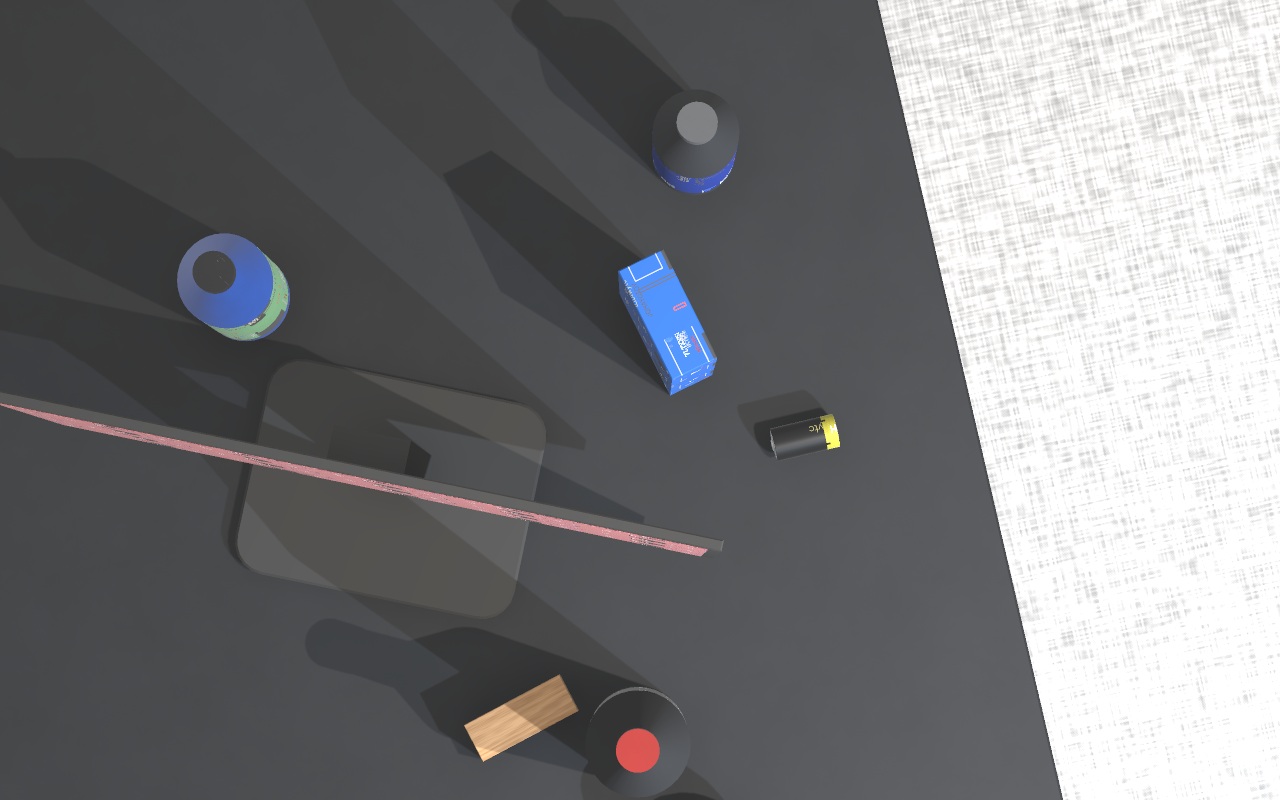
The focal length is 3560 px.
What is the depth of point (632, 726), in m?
2.498
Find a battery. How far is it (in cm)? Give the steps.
Position in the image: (804, 437)
Opposite edges: (772, 445), (836, 430)
Size in the image = √((836 − 772)² + (445 − 430)²) = 66 px
True size ≈ 5.1 cm
Distance from the camera = focal length × true size ÷ size in the image = 3560 × 5.1 ÷ 66 = 275.1 cm
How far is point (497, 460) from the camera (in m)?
2.749
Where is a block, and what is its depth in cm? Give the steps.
Position in the image: (521, 717)
Opposite edges: (473, 743), (569, 692)
Size in the image = √((569 − 473)² + (743 − 692)²) = 109 px
True size ≈ 8.3 cm
Distance from the camera = focal length × true size ÷ size in the image = 3560 × 8.3 ÷ 109 = 271.1 cm
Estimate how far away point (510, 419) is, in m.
2.751
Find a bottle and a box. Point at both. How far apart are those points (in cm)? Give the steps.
Bottle: pixel (694, 141), depth ≈ 258.9 cm
Box: pixel (666, 322), depth ≈ 257.5 cm
Gap across the image ≈ 13.4 cm
Depth gap = 258.9 − 257.5 = 1.4 cm
Straight-line distance = √(gap across the image² + depth gap²) = √(13.4² + 1.4²) = 13.5 cm
